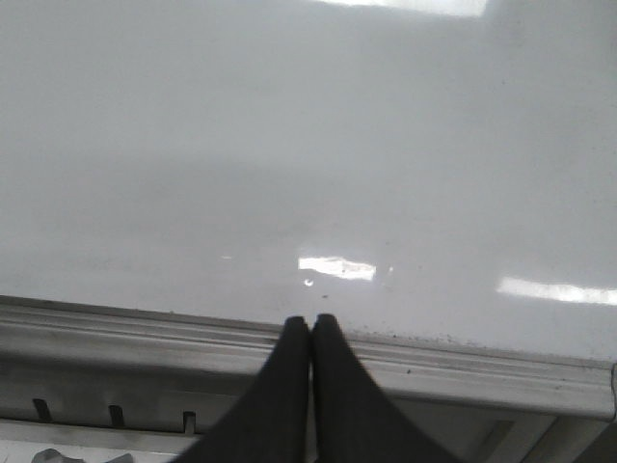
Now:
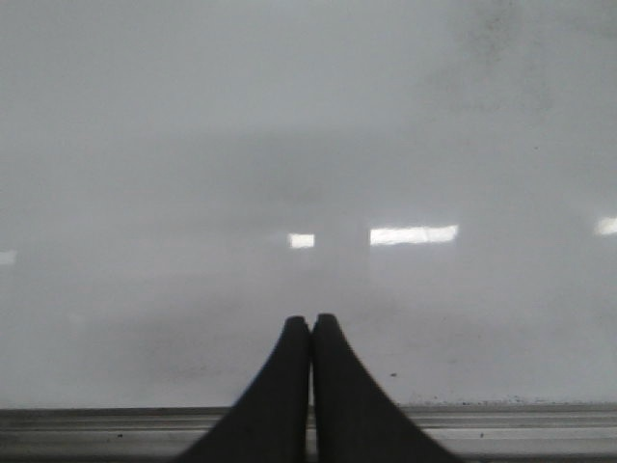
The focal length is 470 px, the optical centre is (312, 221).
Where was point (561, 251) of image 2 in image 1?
[513, 192]
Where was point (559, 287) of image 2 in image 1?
[506, 229]
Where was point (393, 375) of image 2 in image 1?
[325, 297]
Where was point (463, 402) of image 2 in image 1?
[394, 335]
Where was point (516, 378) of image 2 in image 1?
[451, 317]
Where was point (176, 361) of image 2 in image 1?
[77, 248]
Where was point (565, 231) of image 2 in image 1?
[519, 172]
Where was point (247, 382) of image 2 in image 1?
[158, 284]
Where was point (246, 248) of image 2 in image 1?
[184, 132]
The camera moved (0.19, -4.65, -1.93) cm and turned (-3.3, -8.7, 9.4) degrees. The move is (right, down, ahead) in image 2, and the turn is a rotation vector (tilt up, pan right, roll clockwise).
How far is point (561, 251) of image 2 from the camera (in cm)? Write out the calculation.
In image 1: (513, 192)
Lens distortion: small
With the camera's turn undone = (513, 192) rotated by (3.3, 8.7, -9.4) degrees = (595, 120)
Shift in y = 120 - 251 = -131 px
Pixels from centre = 120 - 221 = -101 px
Depth = (focal length * move down - pixels from centre * move ahead) / shift = (470 * (-4.65) - (-101) * (-1.93)) / (-131) = (-2185.5 - 194.93) / (-131) = -2380.43 / (-131) = 18.2 cm
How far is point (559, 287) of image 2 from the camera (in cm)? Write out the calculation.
In image 1: (506, 229)
Lens distortion: small
With the camera's turn undone = (506, 229) rotated by (3.3, 8.7, -9.4) degrees = (592, 161)
Shift in y = 161 - 287 = -126 px
Pixels from centre = 161 - 221 = -60 px
Depth = (focal length * move down - pixels from centre * move ahead) / shift = (470 * (-4.65) - (-60) * (-1.93)) / (-126) = (-2185.5 - 115.8) / (-126) = -2301.3 / (-126) = 18.3 cm
